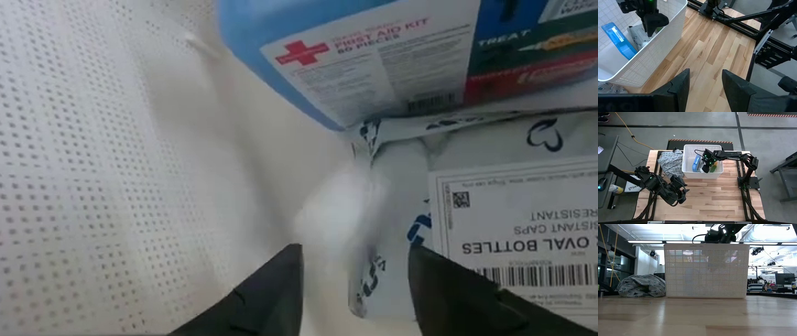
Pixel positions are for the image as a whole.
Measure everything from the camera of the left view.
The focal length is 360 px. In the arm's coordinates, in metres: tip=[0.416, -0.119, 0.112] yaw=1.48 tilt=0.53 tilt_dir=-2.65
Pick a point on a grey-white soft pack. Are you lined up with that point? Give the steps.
Grey-white soft pack: at (540, 219)
Where the gripper would land: (392, 244)
Error right in the picture ≈ 0.065 m
Error up in the picture ≈ 0.012 m
Picture right, in the arm's axes = (cos(yaw), sin(yaw)) = (cos(1.48), sin(1.48)) = (0.091, 0.996)
Picture up, in the arm's axes = (-sin(yaw), cos(yaw)) = (-0.996, 0.091)
Move = error right × picture right + error up × picture up = 0.065 × (0.091, 0.996) + 0.012 × (-0.996, 0.091) = (-0.006, 0.066) m
Goal = tip + move = (0.416, -0.119) + (-0.006, 0.066) = (0.410, -0.053) m
Distance to move = √((-0.006)² + 0.066²) = 0.066 m
Lined up (within 0.02 m)? 0.066 ≥ 0.02, so no
